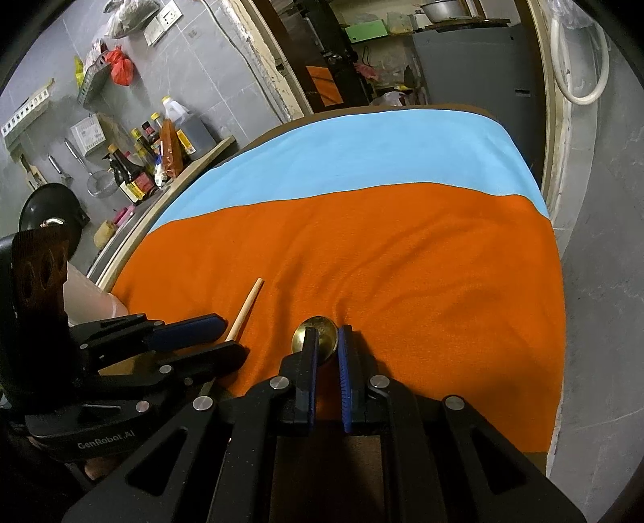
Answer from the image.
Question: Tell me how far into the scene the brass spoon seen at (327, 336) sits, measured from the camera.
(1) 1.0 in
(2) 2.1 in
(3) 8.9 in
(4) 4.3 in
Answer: (4)

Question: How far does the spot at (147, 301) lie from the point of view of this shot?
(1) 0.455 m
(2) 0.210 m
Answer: (2)

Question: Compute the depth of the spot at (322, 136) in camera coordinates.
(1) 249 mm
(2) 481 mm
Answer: (1)

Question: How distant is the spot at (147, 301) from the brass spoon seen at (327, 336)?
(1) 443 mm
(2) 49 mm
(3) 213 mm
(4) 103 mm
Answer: (3)

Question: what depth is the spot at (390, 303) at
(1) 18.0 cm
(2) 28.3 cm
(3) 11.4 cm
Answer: (3)

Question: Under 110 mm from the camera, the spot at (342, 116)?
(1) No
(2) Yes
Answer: (1)

